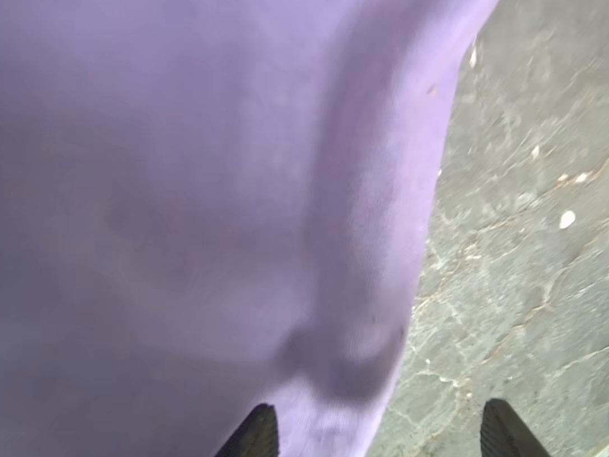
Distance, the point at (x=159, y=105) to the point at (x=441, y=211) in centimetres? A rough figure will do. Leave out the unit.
8
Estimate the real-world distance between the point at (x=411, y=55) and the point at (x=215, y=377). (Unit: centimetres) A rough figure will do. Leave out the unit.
10
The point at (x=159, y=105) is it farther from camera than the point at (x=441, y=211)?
Nope.
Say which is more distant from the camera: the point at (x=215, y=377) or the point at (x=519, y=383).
point at (x=519, y=383)
